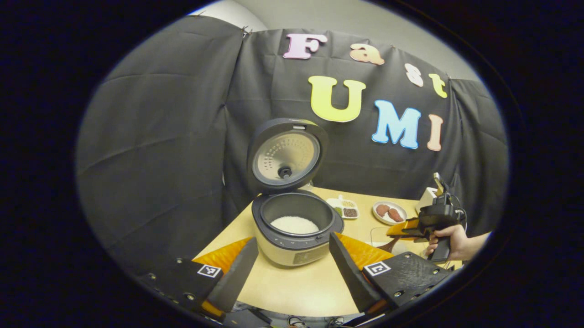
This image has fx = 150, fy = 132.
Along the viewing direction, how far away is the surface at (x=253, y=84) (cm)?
80.0
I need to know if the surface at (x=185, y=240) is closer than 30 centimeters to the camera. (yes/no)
No
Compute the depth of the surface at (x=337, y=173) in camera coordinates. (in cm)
95.1
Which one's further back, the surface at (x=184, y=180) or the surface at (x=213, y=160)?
surface at (x=213, y=160)
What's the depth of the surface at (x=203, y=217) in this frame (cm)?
78.0
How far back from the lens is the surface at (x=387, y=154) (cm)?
85.5
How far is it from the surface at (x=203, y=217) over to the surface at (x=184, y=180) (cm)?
32.6
